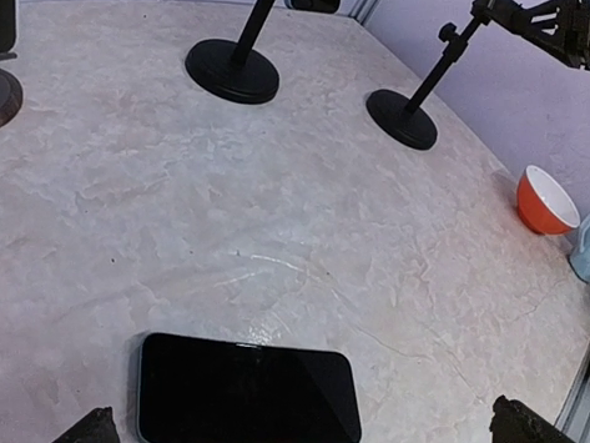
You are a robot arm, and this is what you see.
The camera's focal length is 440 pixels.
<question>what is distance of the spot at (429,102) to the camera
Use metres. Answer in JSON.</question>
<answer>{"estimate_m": 0.704}</answer>
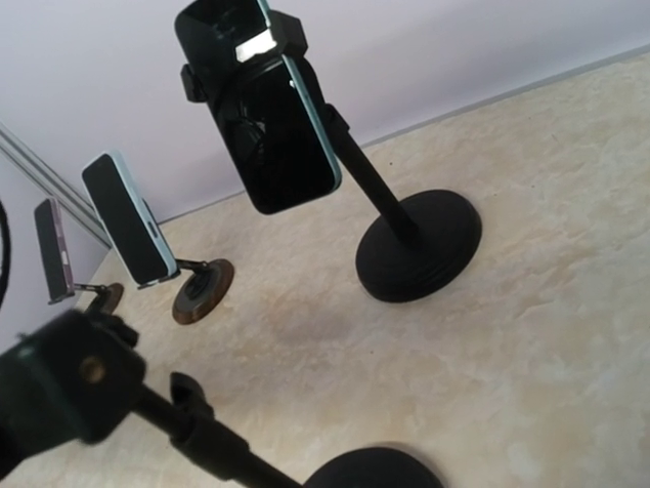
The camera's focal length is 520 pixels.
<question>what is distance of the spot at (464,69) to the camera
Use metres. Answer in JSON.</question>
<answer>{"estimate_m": 0.540}</answer>
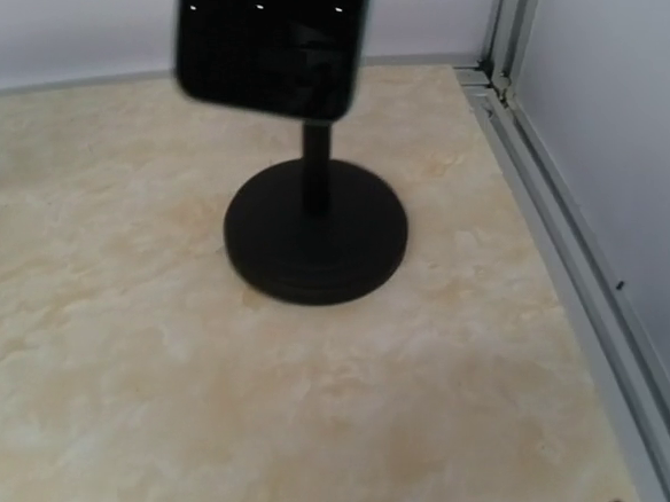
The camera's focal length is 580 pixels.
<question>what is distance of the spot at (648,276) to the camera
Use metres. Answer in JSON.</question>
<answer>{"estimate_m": 0.360}</answer>
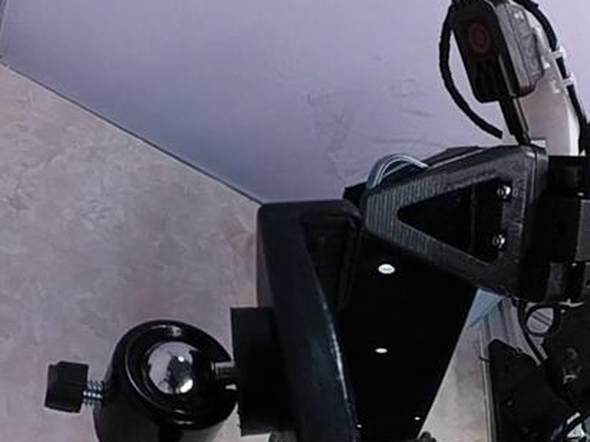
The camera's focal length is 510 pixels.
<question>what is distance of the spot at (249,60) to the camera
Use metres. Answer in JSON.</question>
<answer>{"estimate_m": 0.546}</answer>
